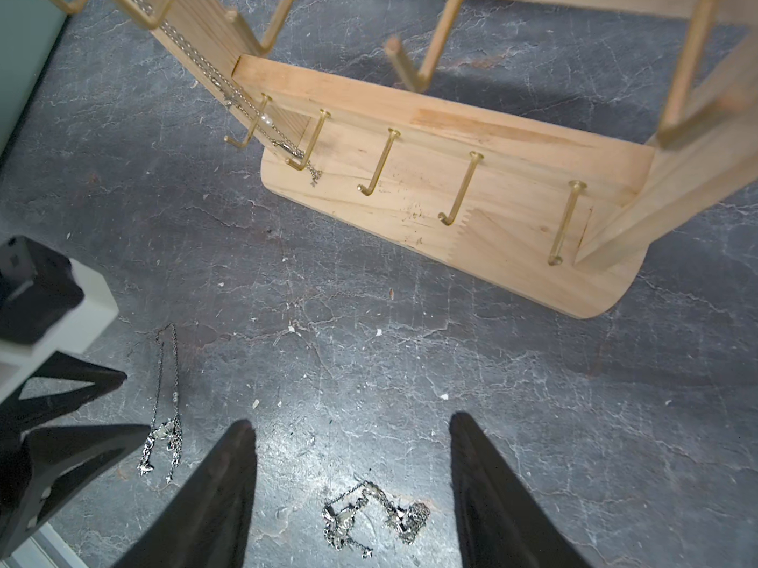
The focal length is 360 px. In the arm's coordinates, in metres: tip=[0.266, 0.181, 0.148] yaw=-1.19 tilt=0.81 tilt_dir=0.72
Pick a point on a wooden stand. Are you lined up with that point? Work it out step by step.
Wooden stand: pixel (542, 206)
Spot straight below the gripper: (426, 400)
Gap right in the image ≈ 0.076 m
Gap up in the image ≈ 0.105 m
Image right, in the arm's axes = (cos(yaw), sin(yaw)) = (cos(-1.19), sin(-1.19)) = (0.372, -0.928)
Image up, in the arm's axes = (-sin(yaw), cos(yaw)) = (0.928, 0.372)
Move = gap right × image right + gap up × image up = 0.076 × (0.372, -0.928) + 0.105 × (0.928, 0.372) = (0.126, -0.031) m
New position = tip + move = (0.266, 0.181) + (0.126, -0.031) = (0.392, 0.150) m
Length of the move = √(0.126² + (-0.031)²) = 0.130 m
Lined up (within 0.02 m)? 0.130 ≥ 0.02, so no
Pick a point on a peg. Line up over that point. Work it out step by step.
Peg: pixel (474, 155)
Spot straight below the gripper: (426, 400)
Gap right in the image ≈ 0.038 m
Gap up in the image ≈ 0.102 m
Image right, in the arm's axes = (cos(yaw), sin(yaw)) = (cos(-1.19), sin(-1.19)) = (0.372, -0.928)
Image up, in the arm's axes = (-sin(yaw), cos(yaw)) = (0.928, 0.372)
Move = gap right × image right + gap up × image up = 0.038 × (0.372, -0.928) + 0.102 × (0.928, 0.372) = (0.109, 0.003) m
New position = tip + move = (0.266, 0.181) + (0.109, 0.003) = (0.375, 0.184) m
Length of the move = √(0.109² + 0.003²) = 0.109 m
Lined up already (within 0.02 m)? 0.109 ≥ 0.02, so no
